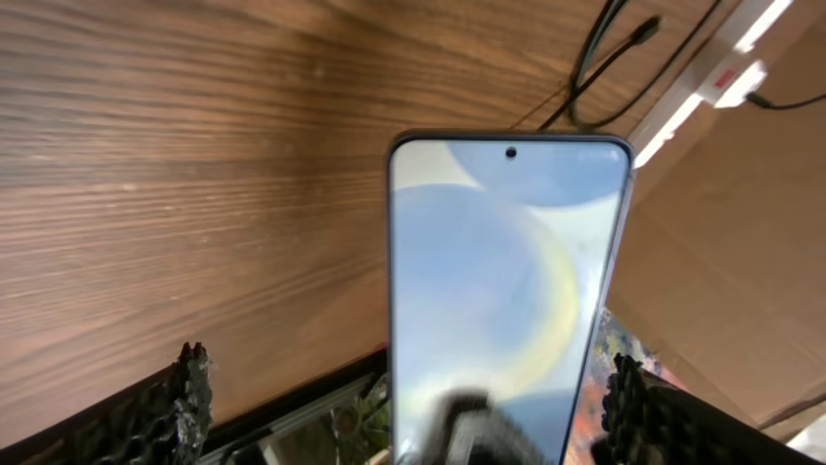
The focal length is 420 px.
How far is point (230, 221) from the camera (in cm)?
20.2
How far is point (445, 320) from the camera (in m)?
0.148
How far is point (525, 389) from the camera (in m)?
0.161
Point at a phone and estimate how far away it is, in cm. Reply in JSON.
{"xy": [509, 202], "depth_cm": 13.0}
